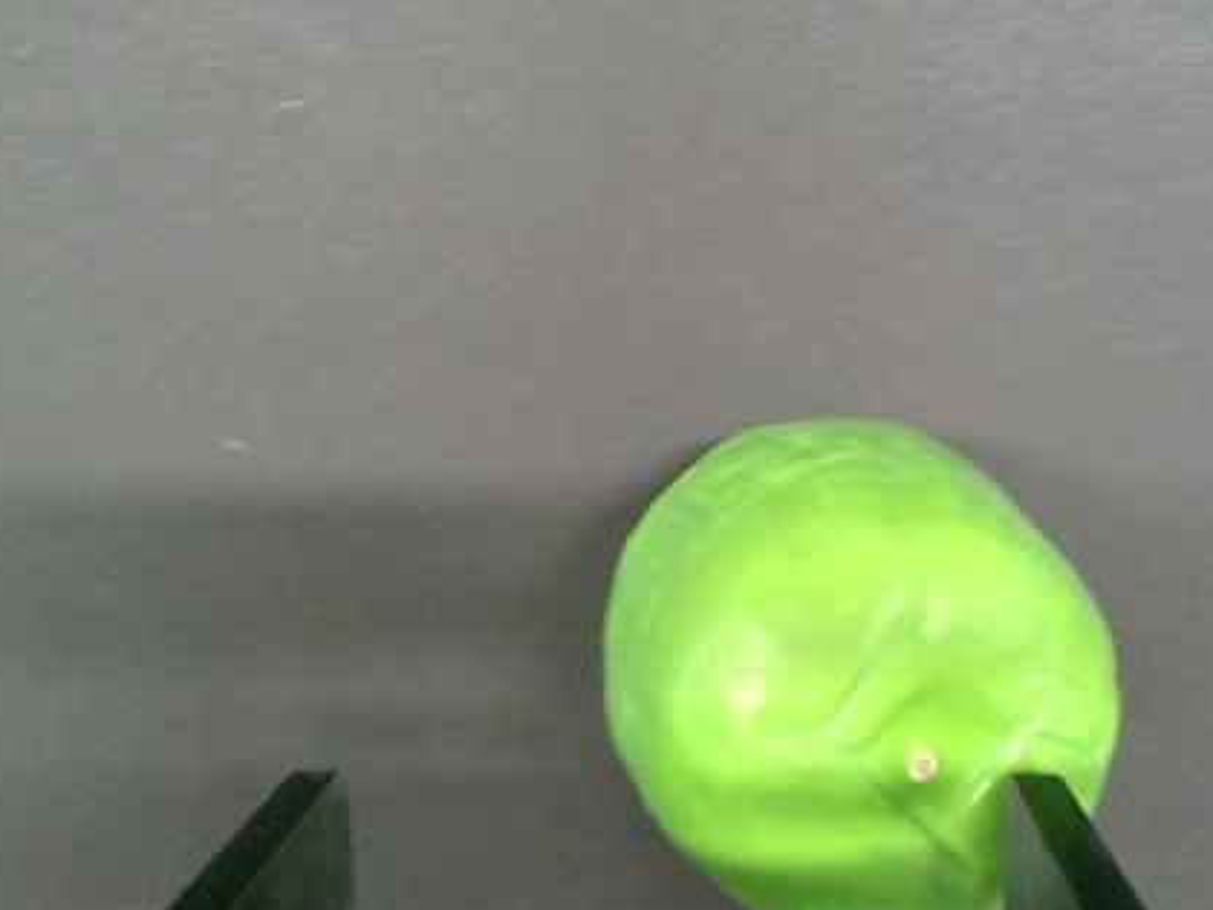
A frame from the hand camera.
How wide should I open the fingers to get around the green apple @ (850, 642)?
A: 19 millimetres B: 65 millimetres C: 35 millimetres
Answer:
B: 65 millimetres
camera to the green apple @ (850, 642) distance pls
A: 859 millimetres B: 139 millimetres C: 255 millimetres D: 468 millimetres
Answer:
B: 139 millimetres
